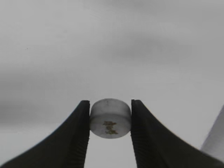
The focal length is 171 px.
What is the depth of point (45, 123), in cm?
33.4
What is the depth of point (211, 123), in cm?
43.8
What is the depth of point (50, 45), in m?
0.269
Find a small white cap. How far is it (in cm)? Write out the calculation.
Pixel: (110, 118)
Edges: (110, 98), (110, 138)
Apparent size = 138 − 98 = 40 px
Physical size ≈ 2.7 cm
Distance from the camera = focal length × physical size / apparent size = 171 × 2.7 / 40 = 11.5 cm
